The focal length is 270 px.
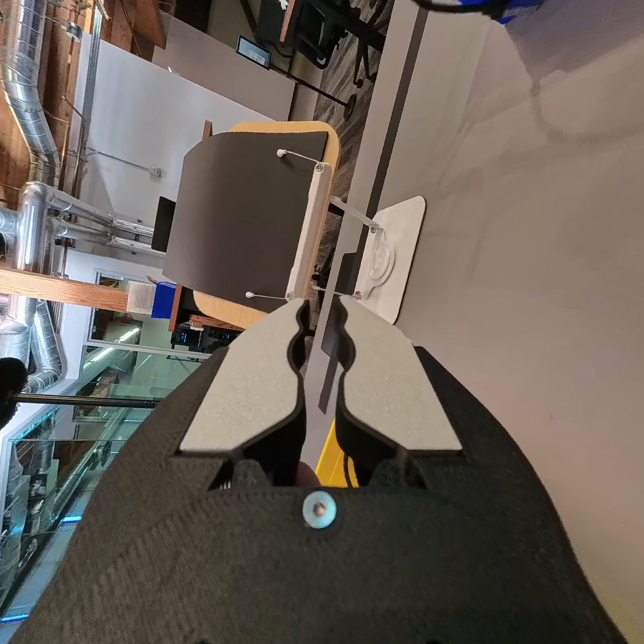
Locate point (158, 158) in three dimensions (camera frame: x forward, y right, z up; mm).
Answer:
(3905, -2363, 2358)

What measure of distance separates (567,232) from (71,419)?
16.637 ft

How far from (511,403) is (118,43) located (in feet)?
23.689

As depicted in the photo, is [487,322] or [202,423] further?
[487,322]

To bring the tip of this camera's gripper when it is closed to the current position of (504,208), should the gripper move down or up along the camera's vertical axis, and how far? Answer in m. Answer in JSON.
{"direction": "up", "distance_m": 0.119}

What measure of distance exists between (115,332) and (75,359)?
133.2cm

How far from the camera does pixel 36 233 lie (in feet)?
7.678

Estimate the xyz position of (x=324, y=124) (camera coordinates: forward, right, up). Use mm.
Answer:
(405, 4, 296)

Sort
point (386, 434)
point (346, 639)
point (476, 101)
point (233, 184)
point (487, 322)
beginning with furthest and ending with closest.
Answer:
point (233, 184) > point (476, 101) > point (487, 322) > point (386, 434) > point (346, 639)

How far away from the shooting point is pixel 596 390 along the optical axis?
0.208 m

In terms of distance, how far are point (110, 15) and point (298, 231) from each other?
6.740m

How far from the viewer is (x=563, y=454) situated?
0.220 metres

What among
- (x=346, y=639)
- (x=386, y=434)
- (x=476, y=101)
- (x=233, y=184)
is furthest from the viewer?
(x=233, y=184)

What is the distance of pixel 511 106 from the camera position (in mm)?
320

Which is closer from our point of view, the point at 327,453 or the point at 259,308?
the point at 327,453

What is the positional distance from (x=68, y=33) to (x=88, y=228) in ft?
5.858

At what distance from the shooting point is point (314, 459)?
0.645m

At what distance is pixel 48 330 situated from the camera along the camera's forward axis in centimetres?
293.3

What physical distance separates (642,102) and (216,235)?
0.531 metres

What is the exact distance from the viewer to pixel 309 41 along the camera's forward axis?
2256mm

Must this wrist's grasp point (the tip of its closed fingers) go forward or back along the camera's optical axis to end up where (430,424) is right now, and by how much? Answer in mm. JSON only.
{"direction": "back", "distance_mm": 75}

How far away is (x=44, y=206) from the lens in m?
2.359

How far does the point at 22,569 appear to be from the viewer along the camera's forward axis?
12.056ft

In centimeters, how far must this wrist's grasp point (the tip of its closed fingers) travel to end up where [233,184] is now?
43.7

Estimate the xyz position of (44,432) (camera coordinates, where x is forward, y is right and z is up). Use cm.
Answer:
(317.6, -326.2, -129.9)

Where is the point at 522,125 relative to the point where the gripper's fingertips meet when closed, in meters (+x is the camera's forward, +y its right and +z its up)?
(0.160, 0.225, 0.210)

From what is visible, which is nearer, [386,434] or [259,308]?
[386,434]
